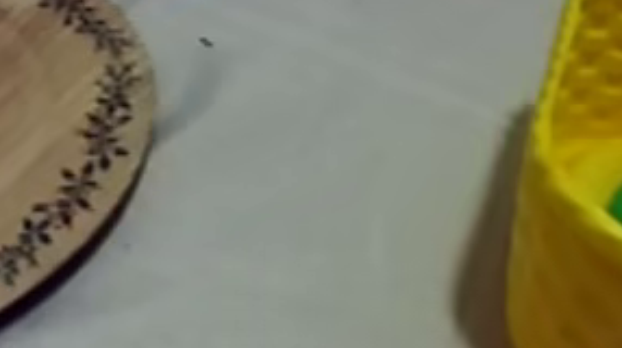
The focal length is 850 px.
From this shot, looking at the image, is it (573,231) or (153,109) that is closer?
(573,231)

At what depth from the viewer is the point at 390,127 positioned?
0.433 m

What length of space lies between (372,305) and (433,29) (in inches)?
8.69

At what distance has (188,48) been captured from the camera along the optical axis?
45.2 cm

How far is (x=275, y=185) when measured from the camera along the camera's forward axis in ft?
1.278

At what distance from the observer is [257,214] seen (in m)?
0.375

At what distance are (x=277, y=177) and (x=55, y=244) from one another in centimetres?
11.2

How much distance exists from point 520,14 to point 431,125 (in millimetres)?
152

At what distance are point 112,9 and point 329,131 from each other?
0.141 meters

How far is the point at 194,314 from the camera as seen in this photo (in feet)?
1.087

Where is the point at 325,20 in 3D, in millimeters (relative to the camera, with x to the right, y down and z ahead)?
(7, -90, 496)

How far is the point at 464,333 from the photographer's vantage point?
1.137ft

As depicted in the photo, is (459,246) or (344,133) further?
(344,133)

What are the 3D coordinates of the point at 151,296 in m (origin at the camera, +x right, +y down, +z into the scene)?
(-0.065, 0.048, 0.334)

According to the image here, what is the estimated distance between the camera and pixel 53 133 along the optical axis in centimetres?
38.1

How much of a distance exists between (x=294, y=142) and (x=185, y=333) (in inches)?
4.89

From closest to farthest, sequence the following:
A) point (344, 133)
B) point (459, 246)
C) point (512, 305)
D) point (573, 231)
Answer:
1. point (573, 231)
2. point (512, 305)
3. point (459, 246)
4. point (344, 133)

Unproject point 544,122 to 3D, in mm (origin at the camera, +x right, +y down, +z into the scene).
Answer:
(83, -19, 294)

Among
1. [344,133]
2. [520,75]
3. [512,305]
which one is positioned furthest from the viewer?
[520,75]

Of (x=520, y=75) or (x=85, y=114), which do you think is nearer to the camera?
(x=85, y=114)

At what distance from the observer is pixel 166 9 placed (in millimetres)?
476

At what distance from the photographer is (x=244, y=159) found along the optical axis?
39.9 centimetres

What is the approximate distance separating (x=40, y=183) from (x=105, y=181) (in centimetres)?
3.0
